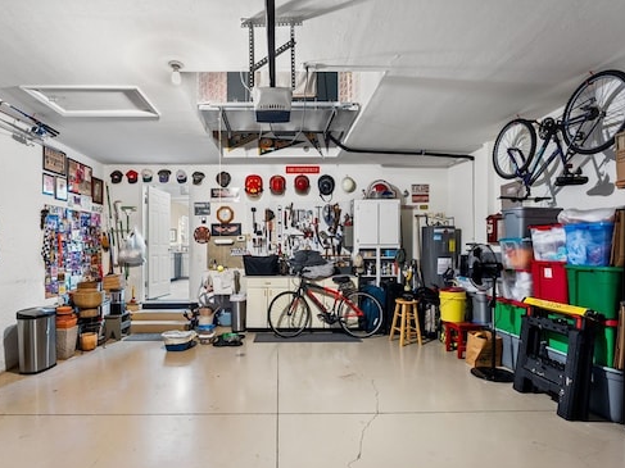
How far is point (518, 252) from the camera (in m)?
3.252
